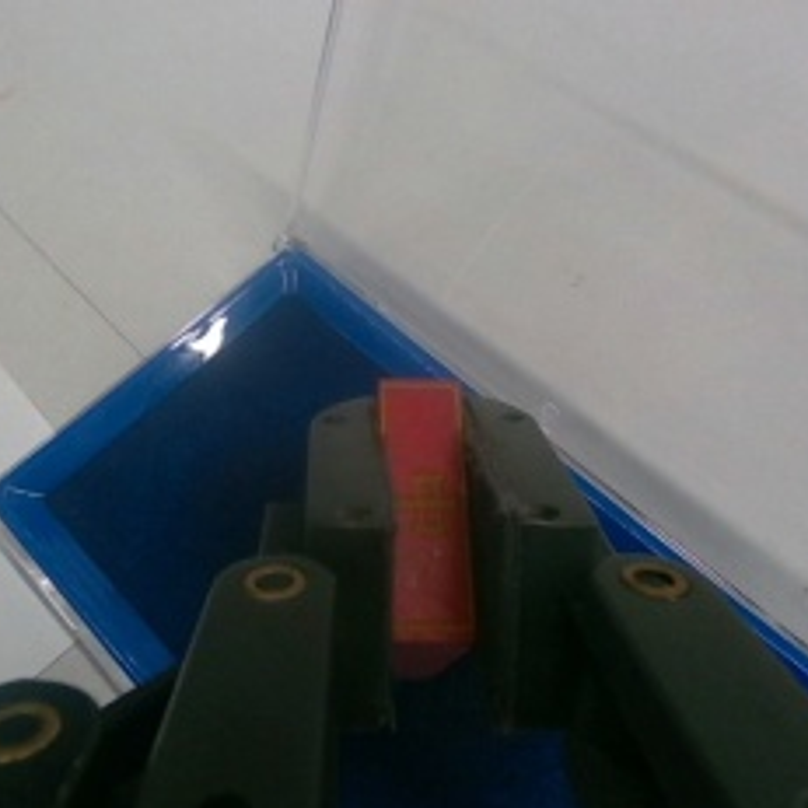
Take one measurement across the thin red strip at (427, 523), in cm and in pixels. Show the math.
Physical size ~ 3.9 cm
Edges: (419, 384), (437, 674)
Apparent size = sqrt((437 - 419)**2 + (674 - 384)**2) = 291 px
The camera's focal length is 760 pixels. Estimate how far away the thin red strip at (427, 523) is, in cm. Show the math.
Distance = focal length * physical size / apparent size = 760 * 3.9 / 291 = 10.2 cm
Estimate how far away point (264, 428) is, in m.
0.150
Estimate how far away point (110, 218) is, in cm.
19.6
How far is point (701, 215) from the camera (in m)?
0.185
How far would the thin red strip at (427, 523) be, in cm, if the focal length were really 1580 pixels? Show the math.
Distance = focal length * physical size / apparent size = 1580 * 3.9 / 291 = 21.2 cm
